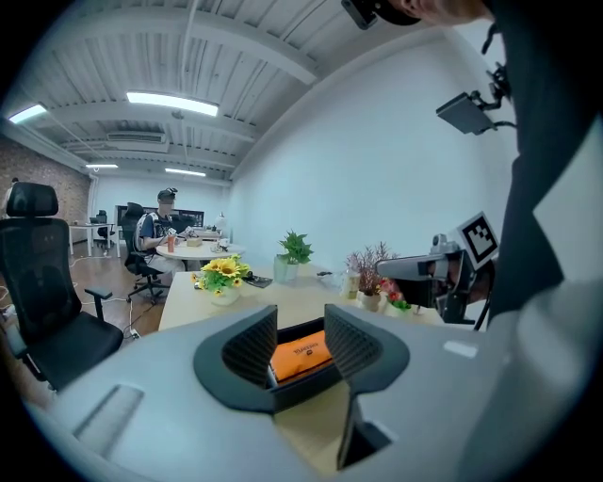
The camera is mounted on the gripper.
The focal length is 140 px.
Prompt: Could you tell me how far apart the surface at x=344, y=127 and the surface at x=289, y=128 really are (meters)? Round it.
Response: 1.1m or so.

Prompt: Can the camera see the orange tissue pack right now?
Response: Yes

